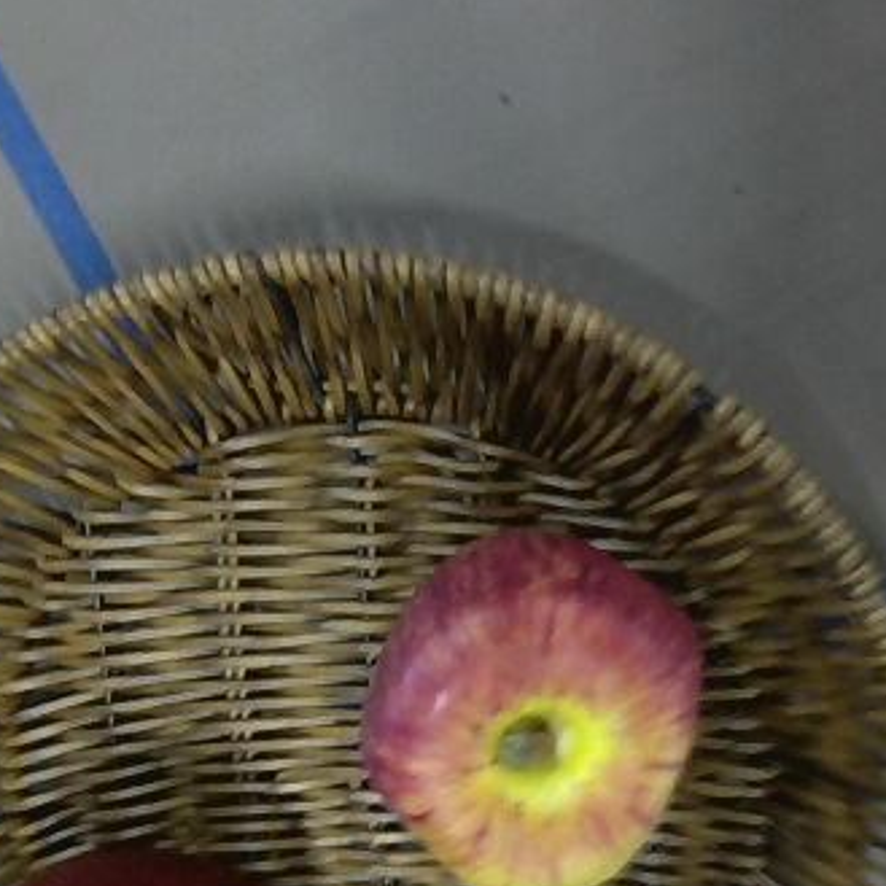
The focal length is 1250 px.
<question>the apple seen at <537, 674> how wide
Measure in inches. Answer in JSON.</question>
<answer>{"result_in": 2.3}</answer>
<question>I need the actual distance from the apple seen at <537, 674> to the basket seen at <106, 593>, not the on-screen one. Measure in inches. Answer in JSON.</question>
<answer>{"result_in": 4.6}</answer>
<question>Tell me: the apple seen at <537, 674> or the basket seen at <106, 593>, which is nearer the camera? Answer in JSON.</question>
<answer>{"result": "apple"}</answer>
